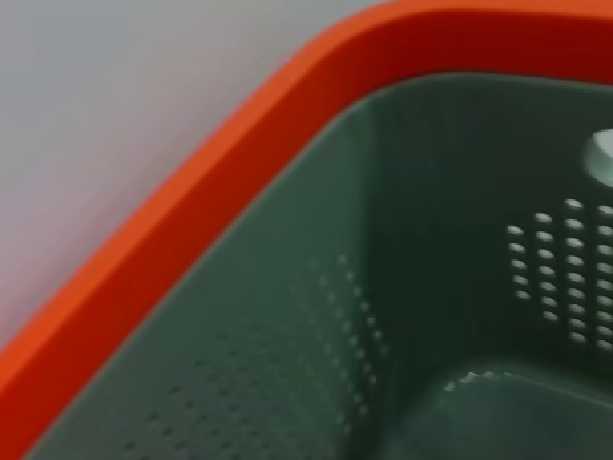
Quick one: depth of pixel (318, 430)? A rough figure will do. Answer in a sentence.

The camera is separated from pixel (318, 430) by 31 cm.

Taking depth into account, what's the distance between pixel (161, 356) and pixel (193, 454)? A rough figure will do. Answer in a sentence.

The estimated distance from pixel (193, 454) to pixel (161, 356) is 4 cm.

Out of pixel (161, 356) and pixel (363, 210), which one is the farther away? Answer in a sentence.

Between pixel (161, 356) and pixel (363, 210), the object deeper in the scene is pixel (363, 210).

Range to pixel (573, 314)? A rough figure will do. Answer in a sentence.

From where the picture was taken, pixel (573, 314) is about 31 cm away.

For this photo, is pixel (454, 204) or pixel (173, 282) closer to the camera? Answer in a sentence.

Out of pixel (454, 204) and pixel (173, 282), closest to the camera is pixel (173, 282).

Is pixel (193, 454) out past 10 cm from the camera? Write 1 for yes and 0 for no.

1

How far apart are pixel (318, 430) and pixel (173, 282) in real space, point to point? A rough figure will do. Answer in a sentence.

The direct distance between pixel (318, 430) and pixel (173, 282) works out to 11 cm.

